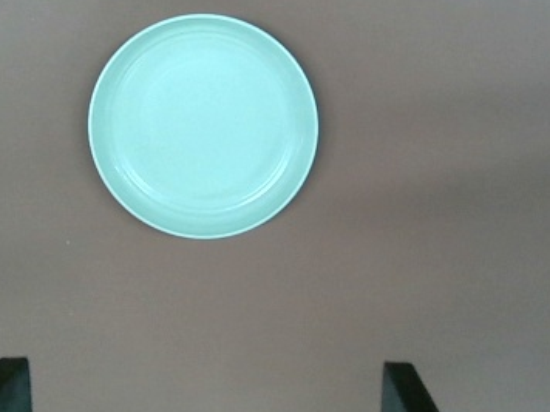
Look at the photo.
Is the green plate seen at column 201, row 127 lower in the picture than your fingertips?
no

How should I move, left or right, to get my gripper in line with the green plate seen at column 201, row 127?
left

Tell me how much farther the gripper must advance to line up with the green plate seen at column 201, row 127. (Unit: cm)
38.2

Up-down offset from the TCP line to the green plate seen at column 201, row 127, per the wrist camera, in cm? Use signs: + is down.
-4.4

